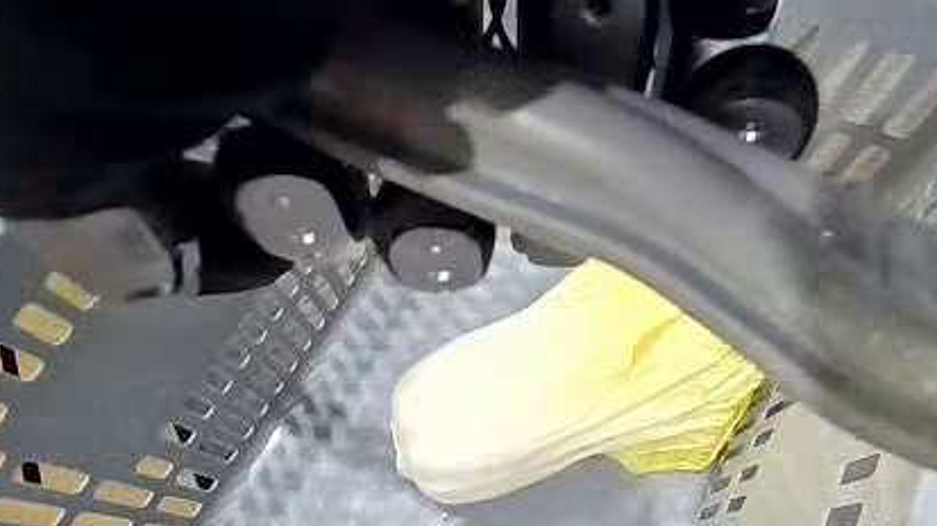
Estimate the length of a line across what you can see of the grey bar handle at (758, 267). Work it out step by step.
True size ≈ 2.0 cm
Endpoints: (729, 339), (801, 167)
Size in the image = √((801 − 729)² + (339 − 167)²) = 186 px
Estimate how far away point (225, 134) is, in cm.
8.8
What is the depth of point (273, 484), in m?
0.37
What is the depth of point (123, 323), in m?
0.26
